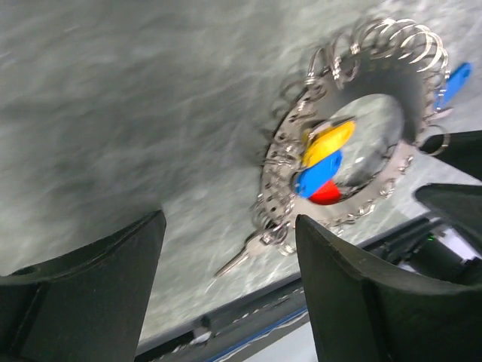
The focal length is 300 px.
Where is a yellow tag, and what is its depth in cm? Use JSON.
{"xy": [328, 141], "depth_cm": 17.7}
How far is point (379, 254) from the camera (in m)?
0.413
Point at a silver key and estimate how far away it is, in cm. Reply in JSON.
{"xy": [253, 248], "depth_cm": 22.6}
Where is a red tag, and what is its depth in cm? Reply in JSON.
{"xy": [328, 195], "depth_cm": 22.8}
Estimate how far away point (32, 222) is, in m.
0.119
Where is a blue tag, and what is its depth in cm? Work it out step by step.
Pixel: (313, 177)
Edge pixels: (296, 192), (341, 153)
Apparent span = √((341 - 296)² + (192 - 153)²) = 60 px
Physical span ≈ 4.0 cm
Depth = focal length · physical span / apparent span = 300 · 4.0 / 60 = 20.0 cm
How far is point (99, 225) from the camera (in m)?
0.138
